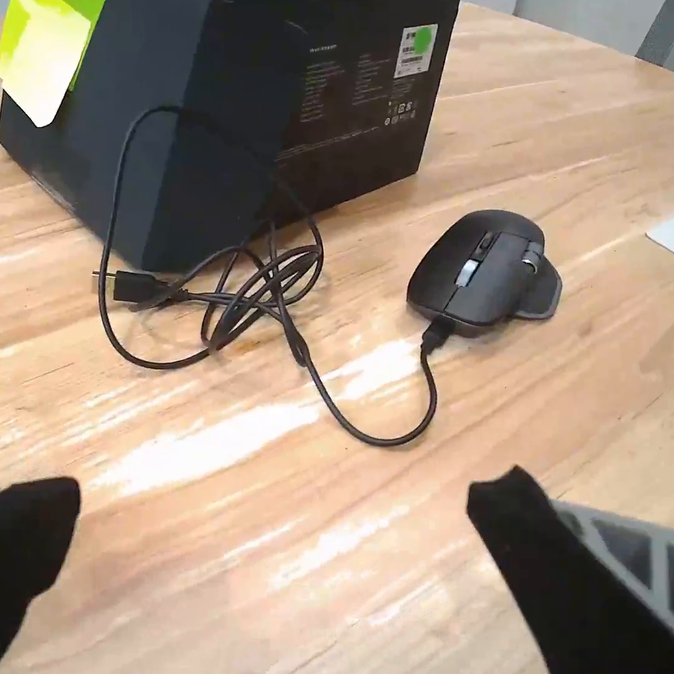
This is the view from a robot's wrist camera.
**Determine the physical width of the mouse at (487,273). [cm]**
7.8 centimeters

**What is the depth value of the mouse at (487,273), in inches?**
12.8 inches

